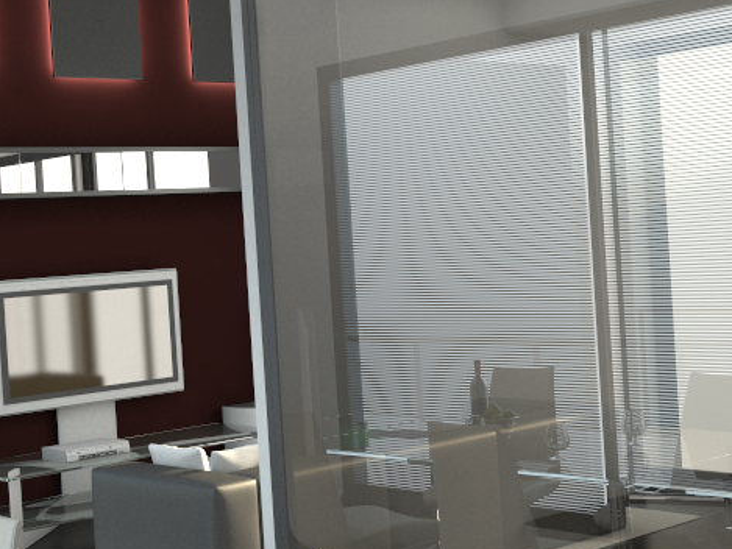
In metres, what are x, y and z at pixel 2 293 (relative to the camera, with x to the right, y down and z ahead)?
(-2.15, 0.12, 8.05)

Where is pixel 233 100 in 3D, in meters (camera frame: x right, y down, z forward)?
(-0.92, -1.21, 9.59)

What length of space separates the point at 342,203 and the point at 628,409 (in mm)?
1030

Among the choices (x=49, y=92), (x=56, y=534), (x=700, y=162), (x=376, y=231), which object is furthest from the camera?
(x=49, y=92)

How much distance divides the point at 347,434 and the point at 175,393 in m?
5.45

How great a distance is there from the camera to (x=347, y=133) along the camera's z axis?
12.5 feet

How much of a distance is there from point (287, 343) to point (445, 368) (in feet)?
2.00

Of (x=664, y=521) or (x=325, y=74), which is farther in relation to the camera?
(x=325, y=74)

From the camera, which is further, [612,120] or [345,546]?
[345,546]

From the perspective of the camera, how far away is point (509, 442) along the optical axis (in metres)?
3.47

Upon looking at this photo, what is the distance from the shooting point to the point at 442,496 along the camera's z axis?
3.64 m

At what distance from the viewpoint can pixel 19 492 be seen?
24.7 feet

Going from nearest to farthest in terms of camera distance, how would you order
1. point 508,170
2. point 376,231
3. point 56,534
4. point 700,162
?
point 700,162
point 508,170
point 376,231
point 56,534

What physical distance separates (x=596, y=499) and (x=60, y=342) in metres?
5.58

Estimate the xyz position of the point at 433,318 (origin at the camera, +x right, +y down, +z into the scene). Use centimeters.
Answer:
(17, 11, 362)

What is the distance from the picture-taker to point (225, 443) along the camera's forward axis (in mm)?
9366

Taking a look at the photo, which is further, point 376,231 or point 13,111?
point 13,111

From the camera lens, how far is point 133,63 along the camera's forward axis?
8939 millimetres

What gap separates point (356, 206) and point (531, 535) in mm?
992

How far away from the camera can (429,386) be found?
364cm

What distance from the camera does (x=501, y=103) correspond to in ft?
11.2

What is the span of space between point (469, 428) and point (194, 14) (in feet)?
20.7

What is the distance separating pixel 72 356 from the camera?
8388mm
